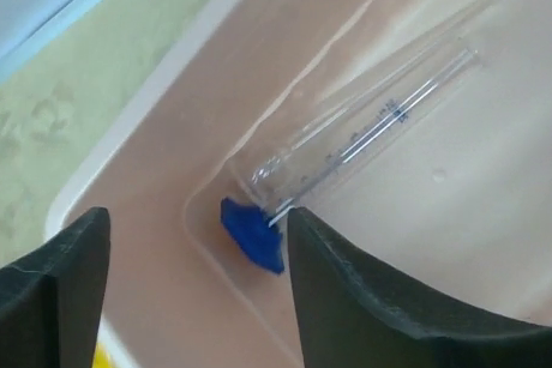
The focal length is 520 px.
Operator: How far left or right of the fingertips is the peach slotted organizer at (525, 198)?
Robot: Right: 18 cm
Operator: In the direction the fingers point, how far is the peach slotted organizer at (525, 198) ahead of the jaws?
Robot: 8 cm
